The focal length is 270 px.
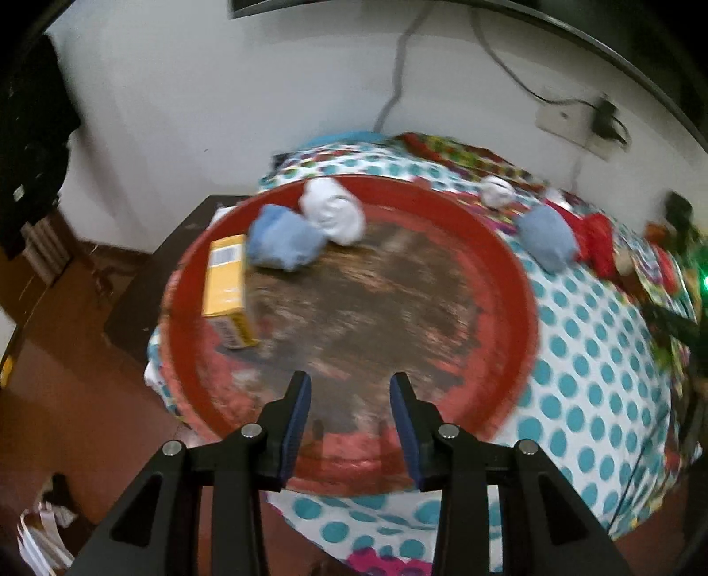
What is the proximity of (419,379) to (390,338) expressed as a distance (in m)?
0.04

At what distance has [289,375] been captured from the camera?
20.0cm

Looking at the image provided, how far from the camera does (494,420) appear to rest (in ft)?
0.45

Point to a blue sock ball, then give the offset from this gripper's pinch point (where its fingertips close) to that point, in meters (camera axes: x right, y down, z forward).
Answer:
[283, 244], offset (-0.060, -0.090, 0.108)

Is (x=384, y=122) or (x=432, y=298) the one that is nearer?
(x=432, y=298)

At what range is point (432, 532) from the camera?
164 mm

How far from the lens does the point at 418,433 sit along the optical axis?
0.242ft

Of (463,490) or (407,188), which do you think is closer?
(463,490)

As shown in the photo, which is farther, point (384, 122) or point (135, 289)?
point (135, 289)

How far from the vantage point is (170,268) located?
496 mm

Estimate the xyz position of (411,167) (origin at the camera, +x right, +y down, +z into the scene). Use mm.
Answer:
(95, -211, 372)

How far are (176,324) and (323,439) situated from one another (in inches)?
5.98

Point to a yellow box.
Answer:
[226, 288]

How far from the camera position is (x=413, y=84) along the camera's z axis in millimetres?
339

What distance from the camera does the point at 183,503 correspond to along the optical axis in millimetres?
45

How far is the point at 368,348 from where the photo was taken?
0.21 meters

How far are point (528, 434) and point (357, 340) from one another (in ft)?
0.53

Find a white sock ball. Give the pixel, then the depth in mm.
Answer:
(334, 211), 257 mm

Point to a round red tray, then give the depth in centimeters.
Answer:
(509,275), 22.3 centimeters

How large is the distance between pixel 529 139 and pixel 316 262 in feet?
1.44

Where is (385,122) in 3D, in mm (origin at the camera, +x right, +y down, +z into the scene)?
(66, -334, 412)
